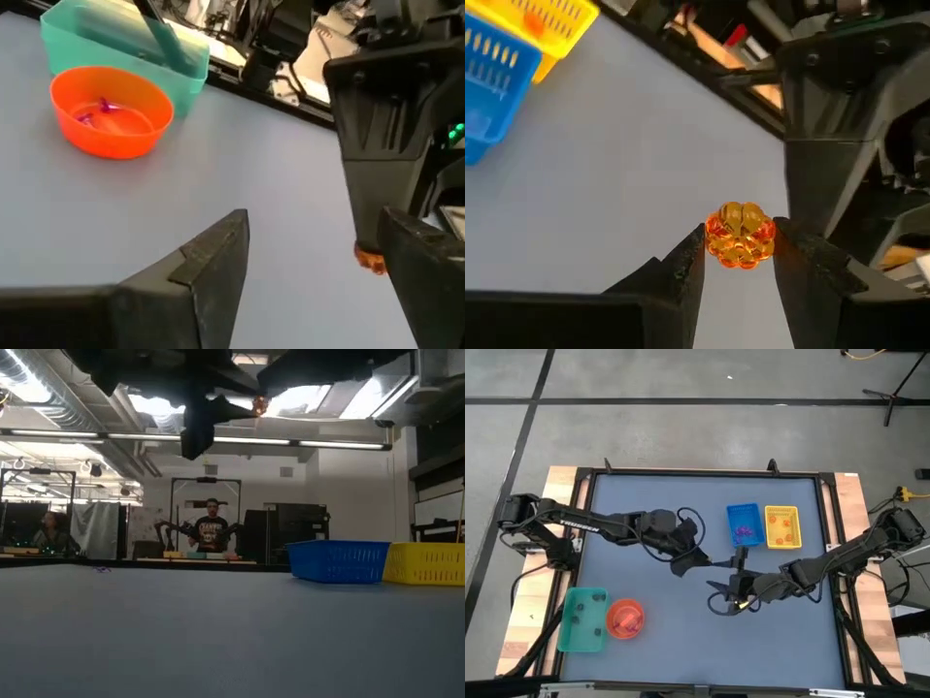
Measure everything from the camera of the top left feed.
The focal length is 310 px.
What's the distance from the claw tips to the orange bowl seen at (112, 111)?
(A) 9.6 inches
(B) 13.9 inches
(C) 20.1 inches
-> B
